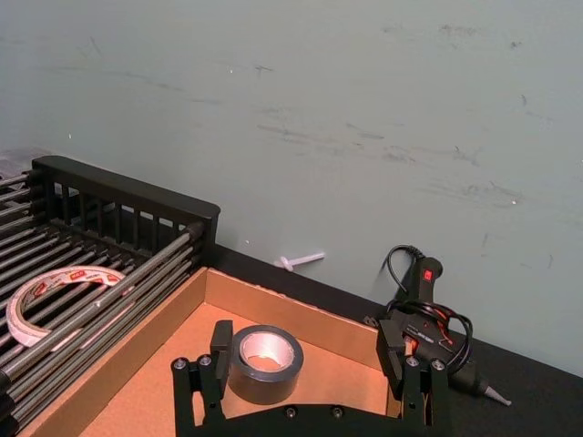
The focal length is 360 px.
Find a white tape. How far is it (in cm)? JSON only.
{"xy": [27, 334], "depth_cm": 25.5}
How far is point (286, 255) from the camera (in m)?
0.447
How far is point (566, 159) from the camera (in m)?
0.312
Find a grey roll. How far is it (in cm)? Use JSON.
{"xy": [261, 387], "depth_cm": 25.9}
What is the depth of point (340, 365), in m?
0.319
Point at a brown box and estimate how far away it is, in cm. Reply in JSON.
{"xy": [122, 396], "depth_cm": 25.2}
